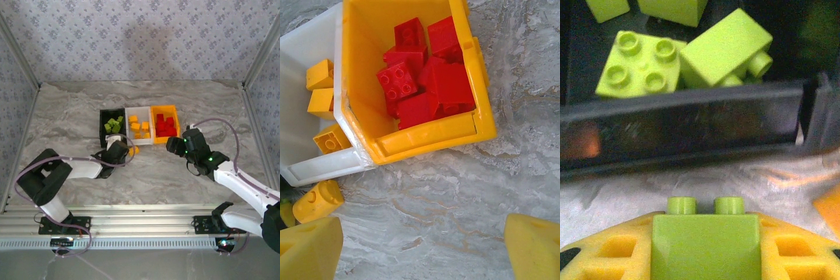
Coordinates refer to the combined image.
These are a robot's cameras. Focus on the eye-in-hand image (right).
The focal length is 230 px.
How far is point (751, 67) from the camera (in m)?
0.087
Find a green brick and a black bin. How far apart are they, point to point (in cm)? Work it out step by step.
Green brick: at (705, 242), depth ≈ 6.4 cm
Black bin: at (658, 126), depth ≈ 6.8 cm
Difference in the image plane ≈ 3.6 cm
Depth difference = 6.8 - 6.4 = 0.4 cm
Total distance = √(difference in the image plane² + depth difference²) = √(3.6² + 0.4²) = 3.6 cm
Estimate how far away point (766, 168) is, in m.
0.105
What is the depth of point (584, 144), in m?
0.068
